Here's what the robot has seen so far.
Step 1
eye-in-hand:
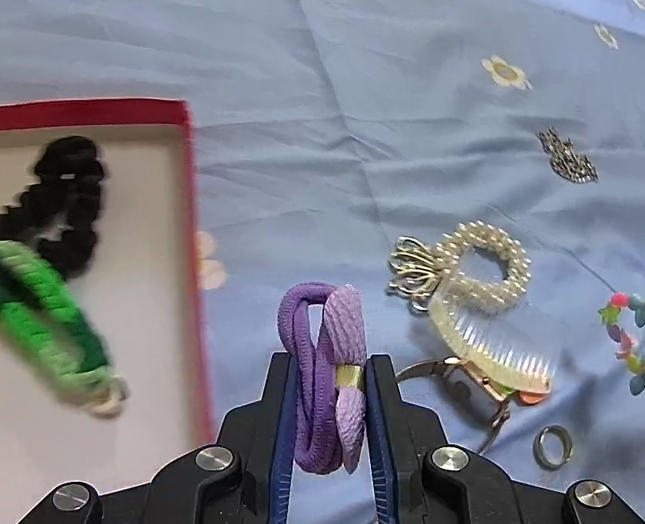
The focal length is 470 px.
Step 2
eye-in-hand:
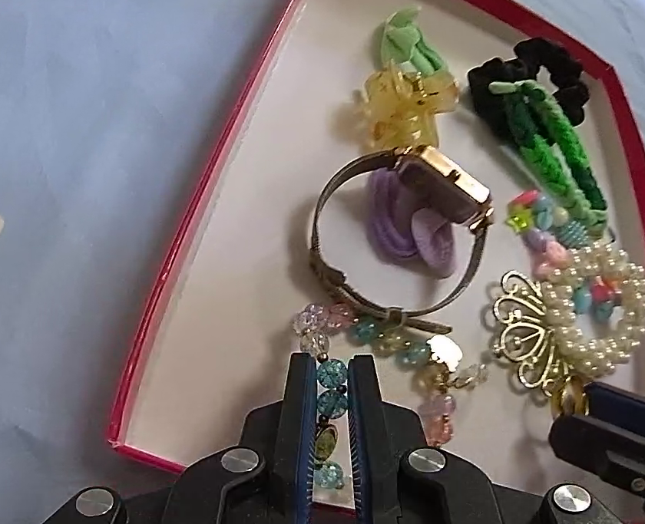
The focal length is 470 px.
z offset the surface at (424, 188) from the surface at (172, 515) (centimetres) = 10
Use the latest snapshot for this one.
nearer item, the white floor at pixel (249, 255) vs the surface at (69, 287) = surface at (69, 287)
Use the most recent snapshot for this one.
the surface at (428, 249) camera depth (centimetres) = 16
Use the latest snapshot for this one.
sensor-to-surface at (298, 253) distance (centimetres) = 16
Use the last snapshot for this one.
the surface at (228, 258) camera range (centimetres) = 15
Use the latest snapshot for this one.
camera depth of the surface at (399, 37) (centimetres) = 21
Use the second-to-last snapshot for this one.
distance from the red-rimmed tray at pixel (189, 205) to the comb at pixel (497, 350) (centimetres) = 17
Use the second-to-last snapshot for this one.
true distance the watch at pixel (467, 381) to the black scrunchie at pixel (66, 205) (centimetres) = 21
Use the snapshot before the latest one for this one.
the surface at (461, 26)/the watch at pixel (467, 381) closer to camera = watch at pixel (467, 381)
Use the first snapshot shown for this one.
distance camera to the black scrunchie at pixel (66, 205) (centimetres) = 21
